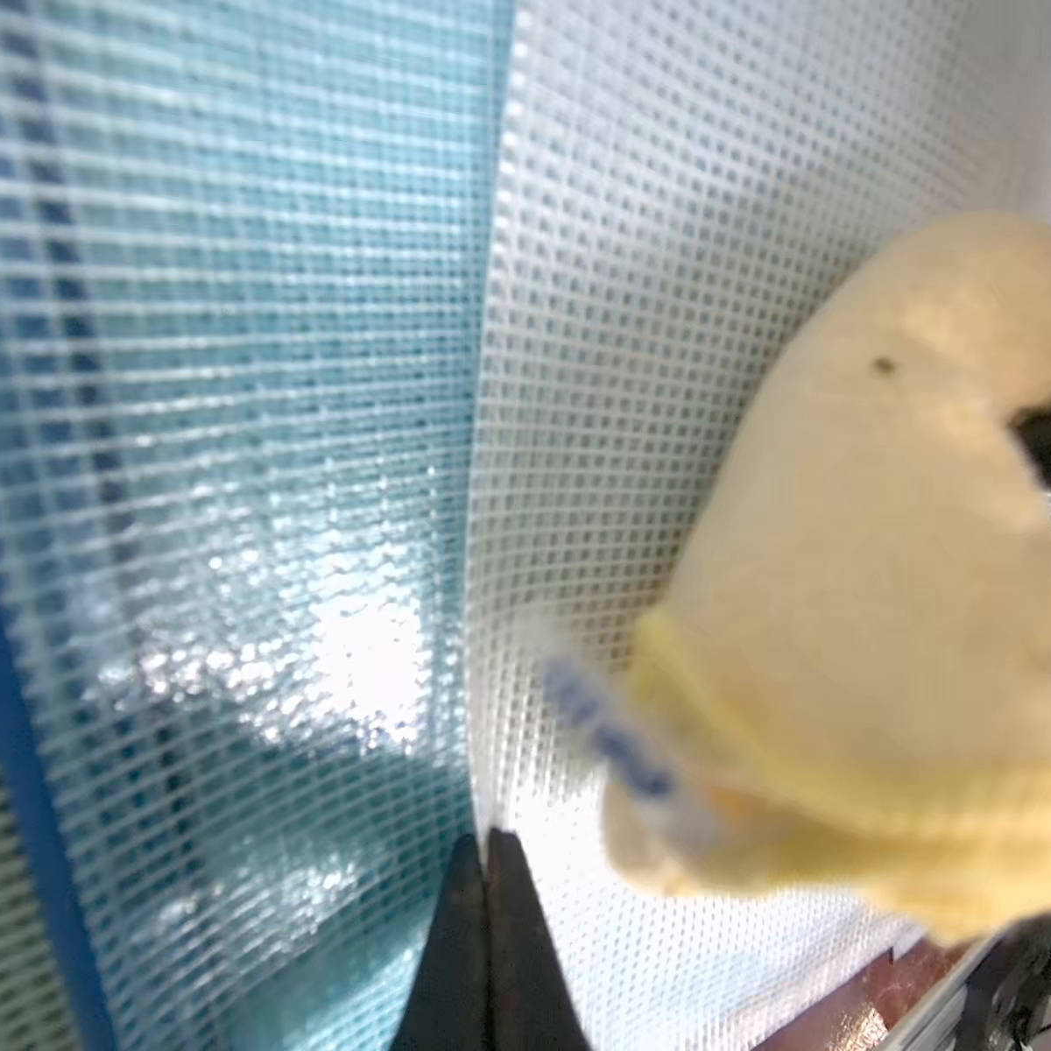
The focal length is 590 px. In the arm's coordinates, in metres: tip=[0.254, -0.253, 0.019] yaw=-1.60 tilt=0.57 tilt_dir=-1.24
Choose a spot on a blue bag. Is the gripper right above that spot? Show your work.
Blue bag: at (239, 317)
Going straight down, the gripper lands at: (480, 849)
Error right in the image ~ -0.029 m
Error up in the image ~ 0.077 m
Image right, in the arm's axes = (cos(yaw), sin(yaw)) = (cos(-1.60), sin(-1.60)) = (-0.029, -1.000)
Image up, in the arm's axes = (-sin(yaw), cos(yaw)) = (1.000, -0.029)
Move = error right * image right + error up * image up = -0.029 * (-0.029, -1.000) + 0.077 * (1.000, -0.029) = (0.078, 0.027) m
New position = tip + move = (0.254, -0.253) + (0.078, 0.027) = (0.332, -0.226) m
Distance to move = sqrt(0.078**2 + 0.027**2) = 0.083 m
Lined up (within 0.02 m)? 0.083 >= 0.02, so no
